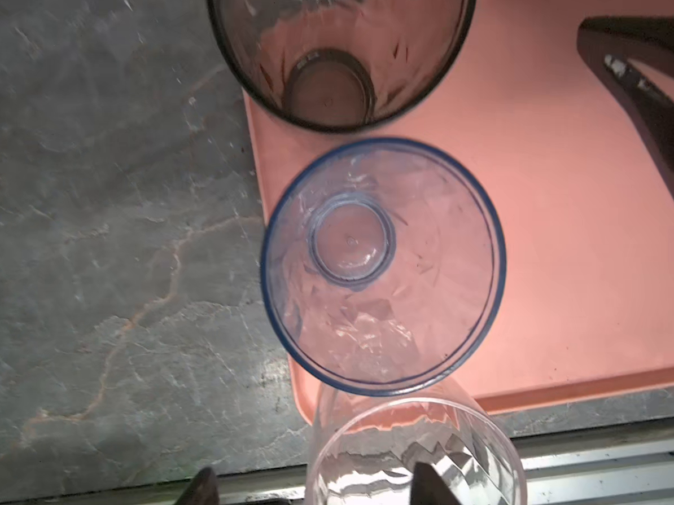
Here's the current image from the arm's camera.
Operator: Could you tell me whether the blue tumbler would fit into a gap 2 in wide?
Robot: no
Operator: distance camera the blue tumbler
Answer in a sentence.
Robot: The blue tumbler lies at roughly 5.4 in from the camera.
